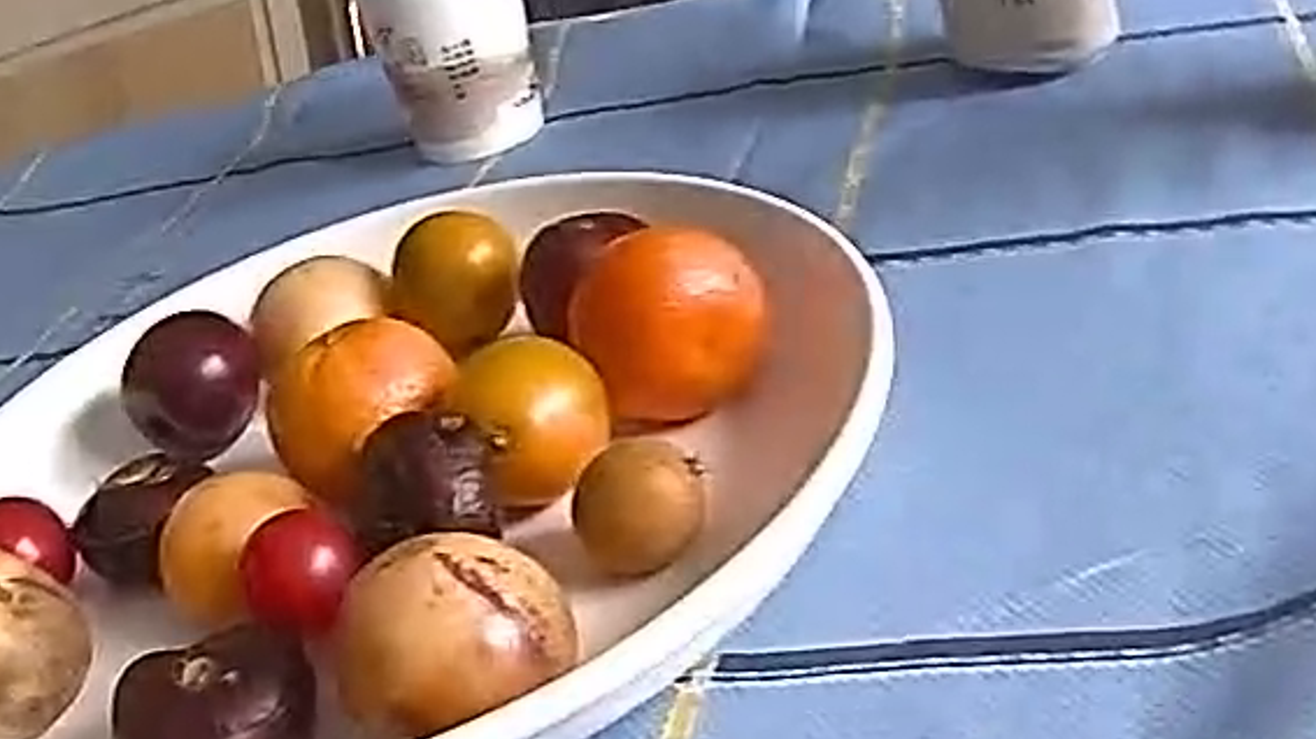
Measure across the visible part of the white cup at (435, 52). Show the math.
Real size ≈ 5.9 cm
Edges: (384, 69), (526, 24)
Size in pixels = √((526 - 384)² + (69 - 24)²) = 149 px
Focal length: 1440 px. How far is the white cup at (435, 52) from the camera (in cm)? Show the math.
Depth = focal length × real size / size in pixels = 1440 × 5.9 / 149 = 57.0 cm
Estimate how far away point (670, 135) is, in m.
0.54
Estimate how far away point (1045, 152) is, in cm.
43.8
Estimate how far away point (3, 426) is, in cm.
38.3
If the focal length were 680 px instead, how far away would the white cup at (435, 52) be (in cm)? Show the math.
Depth = focal length × real size / size in pixels = 680 × 5.9 / 149 = 26.9 cm
